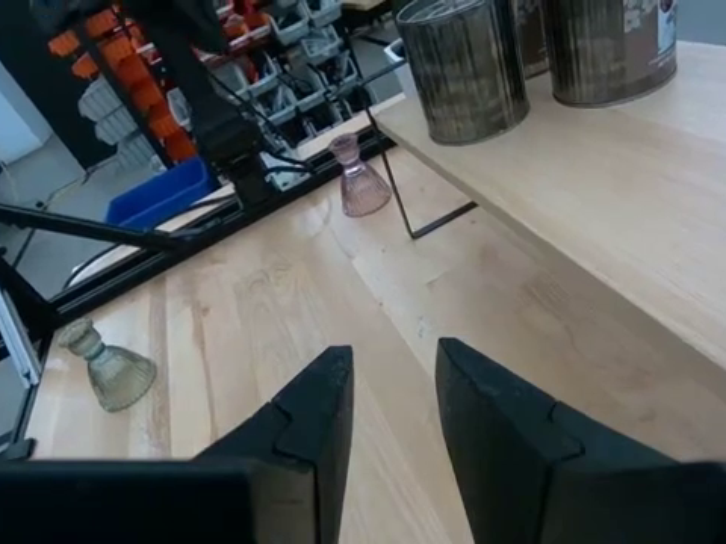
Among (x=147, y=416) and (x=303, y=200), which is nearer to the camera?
(x=147, y=416)

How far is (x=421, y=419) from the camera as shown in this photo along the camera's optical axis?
373 mm

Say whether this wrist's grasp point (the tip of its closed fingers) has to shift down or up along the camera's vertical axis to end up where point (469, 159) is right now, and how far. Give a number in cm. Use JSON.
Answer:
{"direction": "up", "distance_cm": 9.7}

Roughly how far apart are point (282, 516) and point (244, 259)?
637 mm

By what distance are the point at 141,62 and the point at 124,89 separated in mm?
179

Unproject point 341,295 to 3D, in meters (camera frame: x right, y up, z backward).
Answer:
(-0.024, -0.025, -0.522)

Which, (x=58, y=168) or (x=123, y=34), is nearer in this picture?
(x=123, y=34)

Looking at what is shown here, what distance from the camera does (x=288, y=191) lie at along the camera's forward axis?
2.403 ft

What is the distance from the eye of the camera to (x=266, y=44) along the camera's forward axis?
235.7cm

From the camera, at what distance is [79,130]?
4.008 metres

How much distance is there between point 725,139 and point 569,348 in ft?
0.572

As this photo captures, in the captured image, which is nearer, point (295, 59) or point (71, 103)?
point (295, 59)

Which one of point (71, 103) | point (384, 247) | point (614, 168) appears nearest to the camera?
point (614, 168)

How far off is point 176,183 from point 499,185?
8.377ft

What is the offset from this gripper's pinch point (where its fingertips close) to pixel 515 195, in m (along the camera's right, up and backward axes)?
(0.082, 0.064, -0.180)

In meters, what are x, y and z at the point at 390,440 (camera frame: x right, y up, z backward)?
(0.021, -0.127, -0.369)

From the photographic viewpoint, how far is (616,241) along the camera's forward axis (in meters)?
0.233

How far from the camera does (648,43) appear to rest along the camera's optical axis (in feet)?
0.995

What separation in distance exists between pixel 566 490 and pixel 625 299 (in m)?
0.176

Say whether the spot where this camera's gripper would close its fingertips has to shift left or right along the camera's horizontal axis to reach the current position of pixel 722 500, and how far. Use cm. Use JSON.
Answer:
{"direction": "right", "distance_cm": 1.9}

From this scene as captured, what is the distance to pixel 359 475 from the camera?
0.356 m

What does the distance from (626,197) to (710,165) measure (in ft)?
0.136

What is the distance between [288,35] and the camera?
2.298 m

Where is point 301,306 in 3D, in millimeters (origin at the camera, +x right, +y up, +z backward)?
(-68, -37, -533)

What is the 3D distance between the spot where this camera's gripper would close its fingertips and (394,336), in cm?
34.3

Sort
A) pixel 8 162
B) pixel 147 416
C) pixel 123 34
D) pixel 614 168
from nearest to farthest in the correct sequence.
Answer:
pixel 614 168 < pixel 147 416 < pixel 123 34 < pixel 8 162

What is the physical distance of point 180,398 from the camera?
491mm
